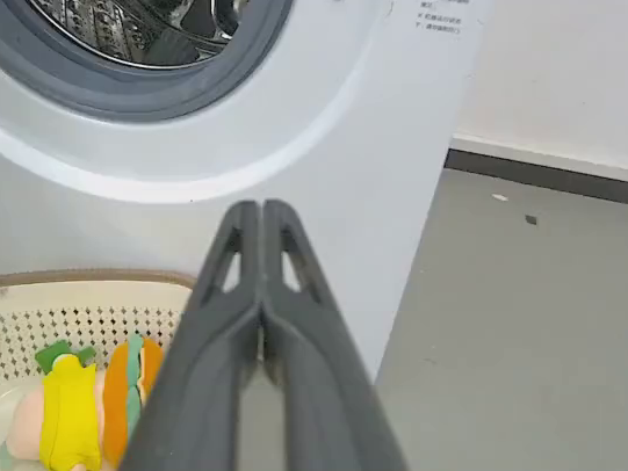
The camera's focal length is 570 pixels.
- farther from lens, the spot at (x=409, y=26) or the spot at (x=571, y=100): The spot at (x=571, y=100).
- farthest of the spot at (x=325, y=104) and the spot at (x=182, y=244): The spot at (x=182, y=244).
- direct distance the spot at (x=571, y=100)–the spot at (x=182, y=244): 68.1 centimetres.
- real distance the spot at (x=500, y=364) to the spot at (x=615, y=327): 19.0 centimetres.
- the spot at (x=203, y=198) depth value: 52.2 centimetres.
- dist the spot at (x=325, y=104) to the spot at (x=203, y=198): 14.8 centimetres.
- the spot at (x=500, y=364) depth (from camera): 75.2 centimetres.
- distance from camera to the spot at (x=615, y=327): 82.0 centimetres.
